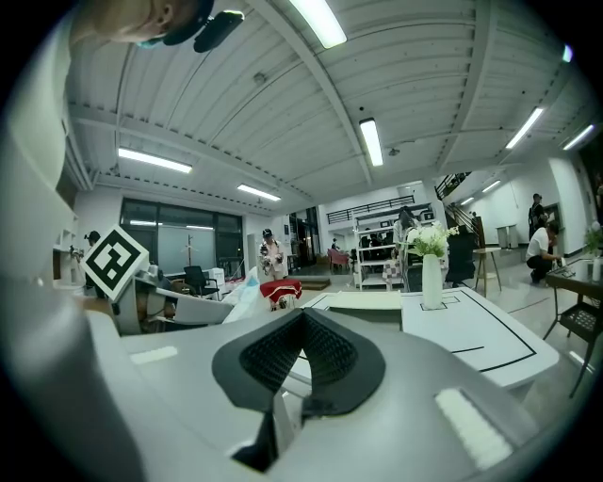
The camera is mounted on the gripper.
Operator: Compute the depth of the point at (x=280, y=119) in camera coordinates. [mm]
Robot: 1574
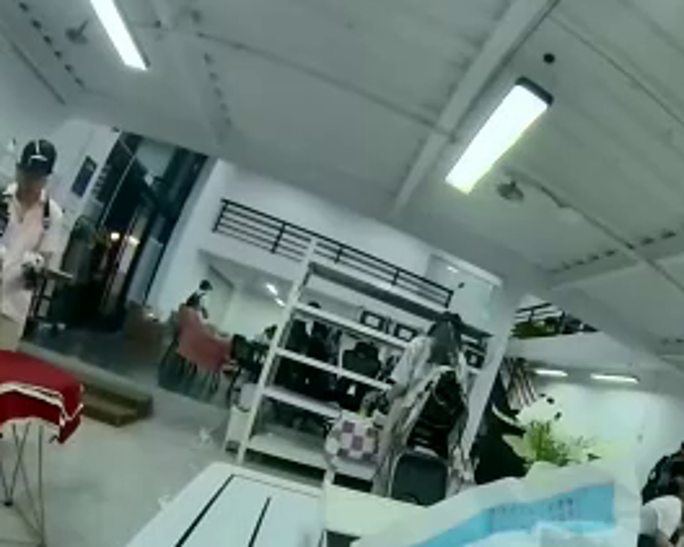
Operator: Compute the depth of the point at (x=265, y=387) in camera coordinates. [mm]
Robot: 3295
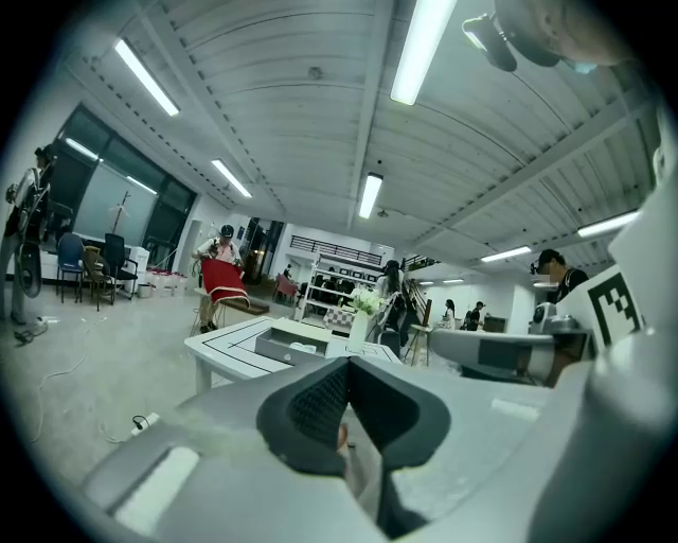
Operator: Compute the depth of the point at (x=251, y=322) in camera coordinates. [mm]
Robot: 729
